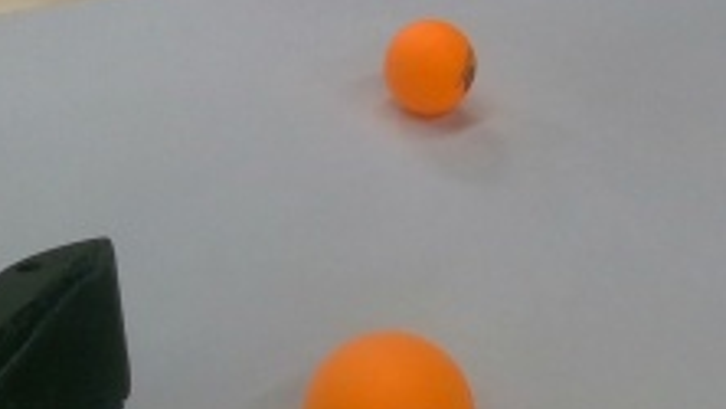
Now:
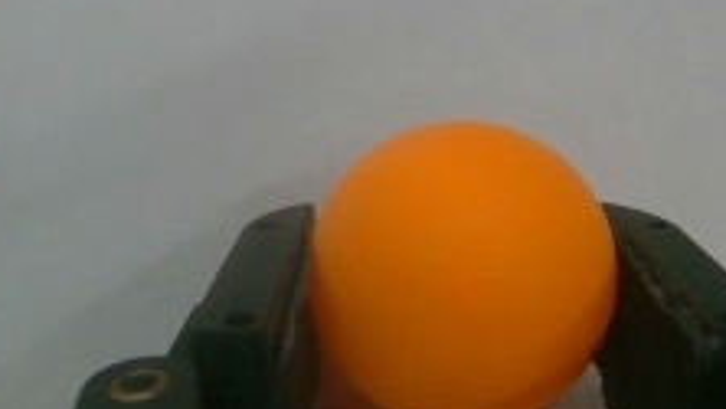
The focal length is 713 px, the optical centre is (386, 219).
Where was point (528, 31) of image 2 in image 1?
[440, 277]
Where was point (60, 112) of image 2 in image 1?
[143, 353]
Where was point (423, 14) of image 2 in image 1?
[371, 273]
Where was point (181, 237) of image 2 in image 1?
out of view
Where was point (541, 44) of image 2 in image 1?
[449, 284]
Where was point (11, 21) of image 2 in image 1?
hidden
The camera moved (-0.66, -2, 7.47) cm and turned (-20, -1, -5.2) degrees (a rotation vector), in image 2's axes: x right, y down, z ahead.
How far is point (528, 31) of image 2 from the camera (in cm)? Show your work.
Match in image 1: (440, 277)
Lens distortion: small
Without the rotation = (440, 277) rotated by (20, 1, 5.2) degrees = (461, 29)
Shift in x = 461 − 528 = -67 px
Pixels from centre = 461 − 386 = 75 px
Depth = (focal length × move right − pixels from centre × move ahead) / shift = (713 × (-0.66) − 75 × 7.47) / (-67) = (-470.58 − 560.25) / (-67) = -1030.83 / (-67) = 15.4 cm
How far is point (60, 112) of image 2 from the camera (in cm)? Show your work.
Match in image 1: (143, 353)
Lens distortion: small
Without the rotation = (143, 353) rotated by (20, 1, 5.2) degrees = (157, 80)
Shift in x = 157 − 60 = 97 px
Pixels from centre = 157 − 386 = -229 px
Depth = (focal length × move right − pixels from centre × move ahead) / shift = (713 × (-0.66) − (-229) × 7.47) / 97 = (-470.58 − (-1710.63)) / 97 = 1240.05 / 97 = 12.8 cm
